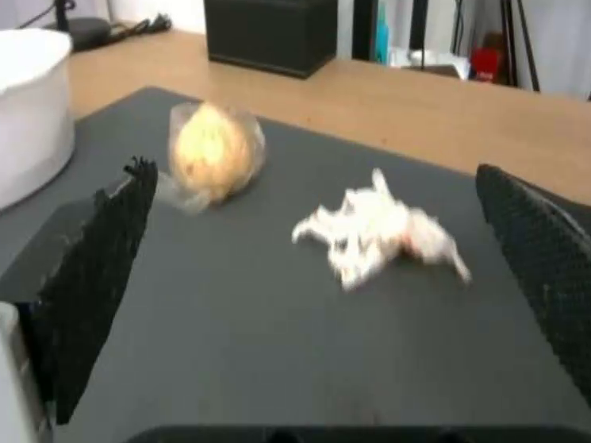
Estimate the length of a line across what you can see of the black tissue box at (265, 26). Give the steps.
Actual size ≈ 22.8 cm
Endpoints: (205, 22), (337, 32)
Apparent size = √((337 − 205)² + (32 − 22)²) = 132 px
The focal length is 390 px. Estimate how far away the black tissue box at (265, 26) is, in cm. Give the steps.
Distance from the camera = focal length × actual size / apparent size = 390 × 22.8 / 132 = 67.4 cm
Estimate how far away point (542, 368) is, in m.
0.24
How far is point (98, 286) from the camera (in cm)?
9.2
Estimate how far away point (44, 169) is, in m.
0.39
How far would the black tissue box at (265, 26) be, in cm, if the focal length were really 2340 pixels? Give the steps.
Distance from the camera = focal length × actual size / apparent size = 2340 × 22.8 / 132 = 404.2 cm
